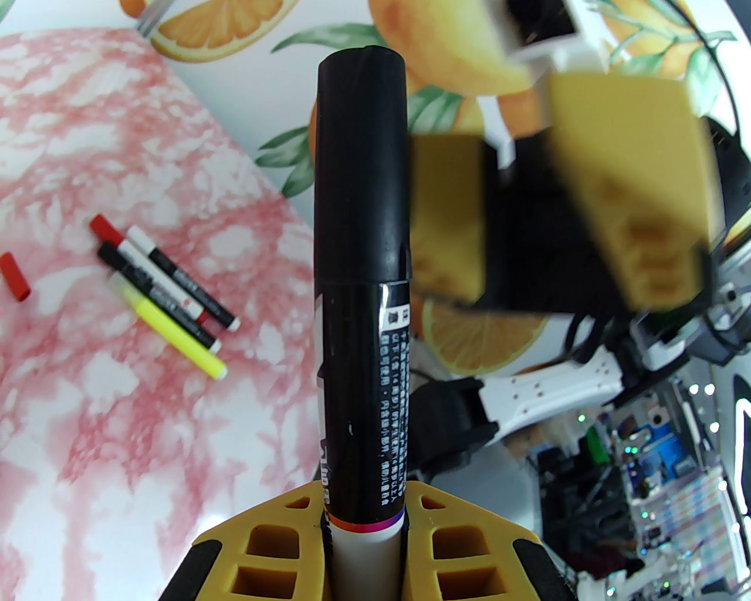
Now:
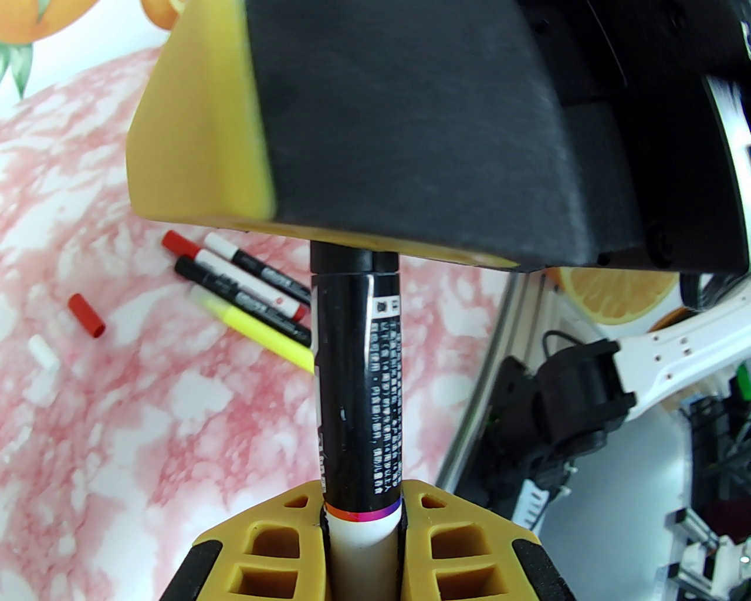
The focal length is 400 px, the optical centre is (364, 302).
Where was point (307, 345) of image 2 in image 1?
[207, 347]
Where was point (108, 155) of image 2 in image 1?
[53, 124]
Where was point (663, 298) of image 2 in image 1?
[518, 356]
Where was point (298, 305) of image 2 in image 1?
[202, 309]
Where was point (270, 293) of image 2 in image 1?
[179, 293]
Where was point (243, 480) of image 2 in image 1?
[146, 465]
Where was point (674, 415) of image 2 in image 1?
[522, 463]
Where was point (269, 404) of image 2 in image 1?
[170, 396]
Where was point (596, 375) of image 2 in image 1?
[462, 406]
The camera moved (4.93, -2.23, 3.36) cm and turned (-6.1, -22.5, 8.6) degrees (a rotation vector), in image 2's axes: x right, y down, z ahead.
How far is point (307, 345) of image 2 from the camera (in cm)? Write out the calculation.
Same point in image 1: (207, 347)
Lens distortion: too large to triangulate
Depth: about 32.4 cm
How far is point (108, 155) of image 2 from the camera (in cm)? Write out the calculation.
Same point in image 1: (53, 124)
Lens distortion: too large to triangulate
Depth: about 34.3 cm
